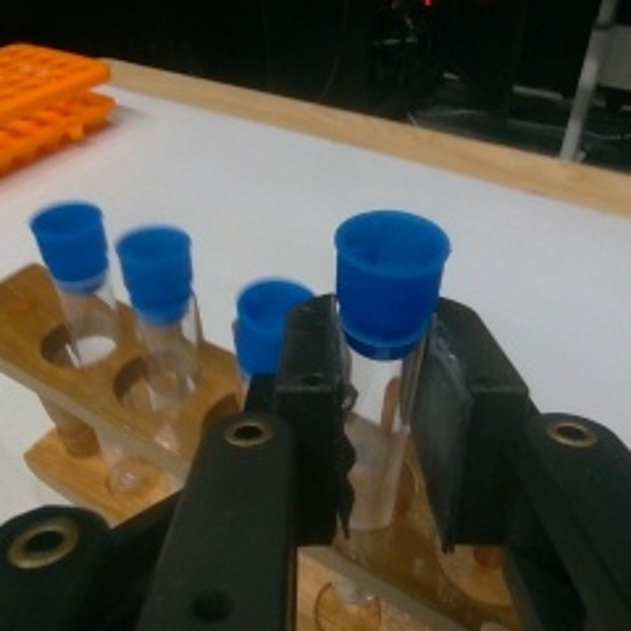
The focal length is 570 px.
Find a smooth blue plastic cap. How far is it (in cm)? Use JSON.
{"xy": [67, 224], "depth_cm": 13.8}
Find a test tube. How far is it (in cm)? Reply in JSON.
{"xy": [151, 248], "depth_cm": 12.7}
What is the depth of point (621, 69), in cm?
147.0
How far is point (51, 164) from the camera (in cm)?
43.0
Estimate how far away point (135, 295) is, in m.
0.127
